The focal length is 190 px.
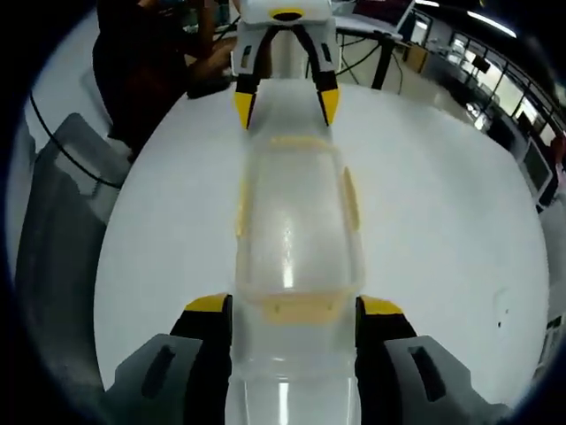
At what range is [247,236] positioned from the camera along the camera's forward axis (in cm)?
17.0

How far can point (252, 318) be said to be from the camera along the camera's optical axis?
138mm

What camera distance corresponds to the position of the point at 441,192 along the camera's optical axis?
0.648 ft

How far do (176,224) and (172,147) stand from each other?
0.14 meters

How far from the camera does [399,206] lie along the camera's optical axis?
18.6 centimetres

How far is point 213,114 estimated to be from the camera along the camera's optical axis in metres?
0.27

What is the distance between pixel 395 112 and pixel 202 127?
13.69 inches

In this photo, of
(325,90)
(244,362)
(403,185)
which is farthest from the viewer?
(403,185)

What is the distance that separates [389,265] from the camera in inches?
6.20

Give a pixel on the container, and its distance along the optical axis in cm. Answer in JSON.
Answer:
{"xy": [294, 221], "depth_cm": 17.7}

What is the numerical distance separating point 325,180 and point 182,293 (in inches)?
7.37

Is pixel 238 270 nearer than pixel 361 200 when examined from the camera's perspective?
Yes

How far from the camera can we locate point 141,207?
18.6 centimetres

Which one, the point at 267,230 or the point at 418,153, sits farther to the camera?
the point at 418,153

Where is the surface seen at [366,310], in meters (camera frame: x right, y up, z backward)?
(0.041, -0.051, -0.086)

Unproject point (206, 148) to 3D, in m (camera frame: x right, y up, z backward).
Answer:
(-0.114, 0.091, -0.225)

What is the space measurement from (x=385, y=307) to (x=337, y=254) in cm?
8.3

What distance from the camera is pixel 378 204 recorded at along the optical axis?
187 millimetres
